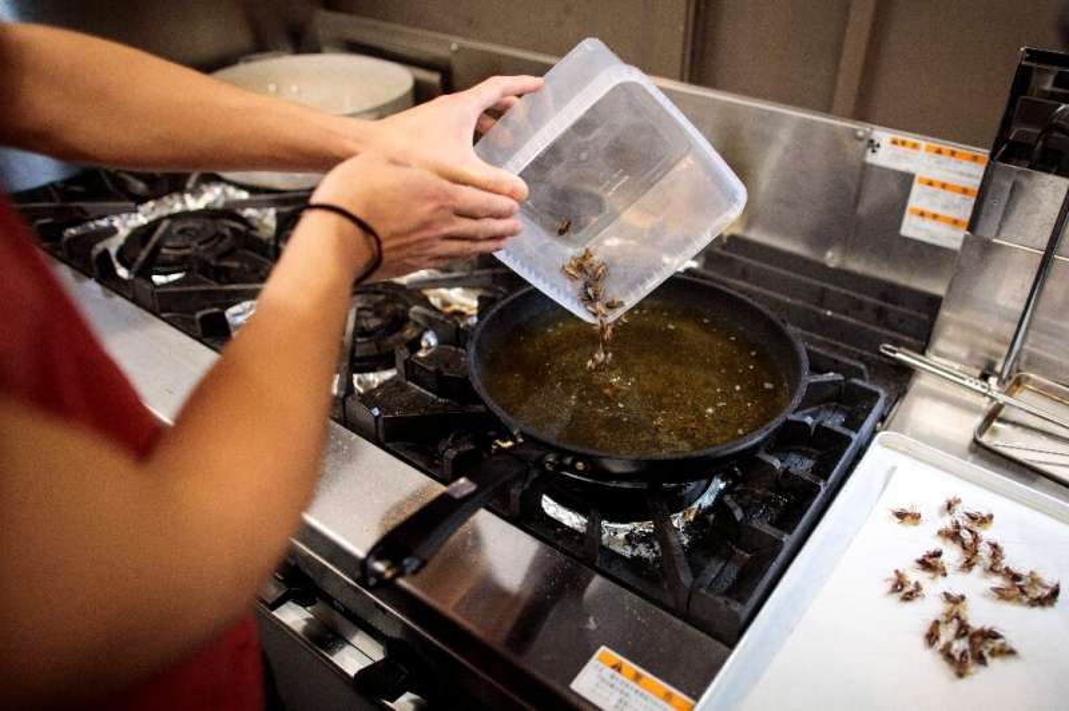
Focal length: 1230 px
Query: Out of the stainless steel pot at (x=322, y=91) and point (x=728, y=266), which is closer in? Format: JSON
Result: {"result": "point (x=728, y=266)"}
Query: Estimate depth: the clear plastic container at (x=609, y=181). (in cm) Format: JSON
Result: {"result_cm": 107.5}
Query: How far away from the viewer does the frying pan at (x=577, y=460) sit? (in cm) Format: JSON
Result: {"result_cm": 95.6}
Query: How far away from the viewer does point (x=588, y=262) sit? (in cm) Format: JSON
Result: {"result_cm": 107.3}
Query: Find the distance between the black beaded bracelet at (x=361, y=229) and the camera. (in cm) Format: JSON
Result: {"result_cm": 84.6}
Query: Is point (x=1062, y=590) out past 70 cm from the camera? Format: JSON
Result: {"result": true}
Query: So how far is point (x=1062, y=590) from the black beaded bracelet at (x=361, y=229)? (in cm) Format: JSON
Result: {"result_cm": 61.7}
Query: How far away does point (x=704, y=115) sit from the point where this was shot? (in cm) Format: JSON
Result: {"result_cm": 135.1}
